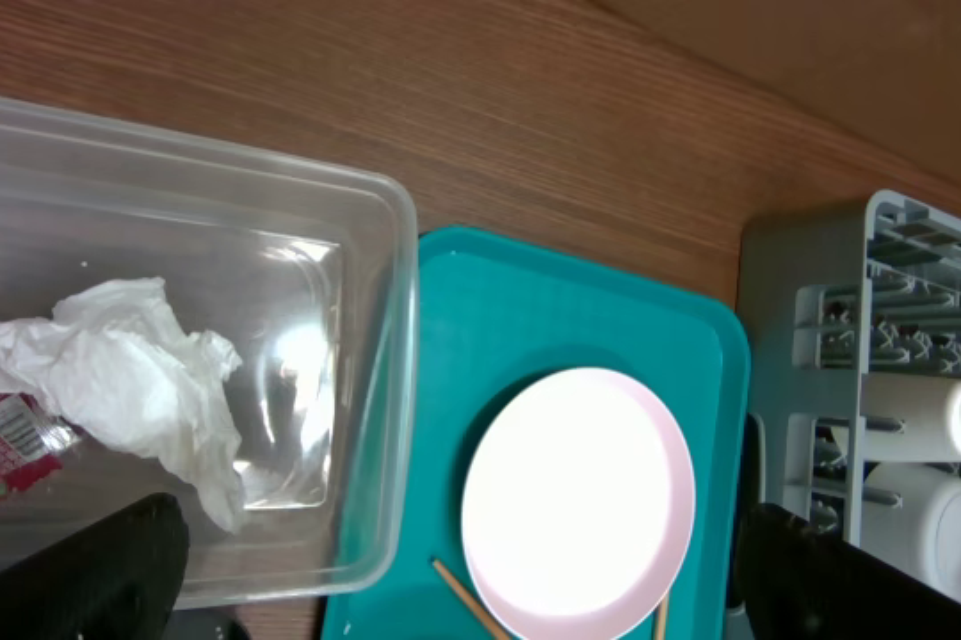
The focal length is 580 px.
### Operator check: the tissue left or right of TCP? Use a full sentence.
In this image, the tissue sits on the gripper's left.

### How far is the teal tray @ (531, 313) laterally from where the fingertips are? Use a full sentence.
The sideways correction needed to align the end effector with the teal tray is 4.6cm to the right.

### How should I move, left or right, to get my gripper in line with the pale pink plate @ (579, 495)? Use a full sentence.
With respect to the fingers, the pale pink plate is located on the right.

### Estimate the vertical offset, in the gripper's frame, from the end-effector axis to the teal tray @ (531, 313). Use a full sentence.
The gripper's vertical error to the teal tray @ (531, 313), expressed in its own frame, is 10.1cm down.

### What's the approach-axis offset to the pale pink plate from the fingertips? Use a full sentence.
The pale pink plate lies ahead of the gripper tips, along the gripper axis, by 24.3cm.

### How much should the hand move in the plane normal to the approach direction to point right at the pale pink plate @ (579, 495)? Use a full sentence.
To center the pale pink plate @ (579, 495) on the tool axis, the gripper moves 8.1cm to the right and 21.8cm down.

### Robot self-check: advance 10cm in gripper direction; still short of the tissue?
yep

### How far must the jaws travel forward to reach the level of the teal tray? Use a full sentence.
Along the gripper's pointing direction, the teal tray lies ahead of the fingertips by 29.6cm.

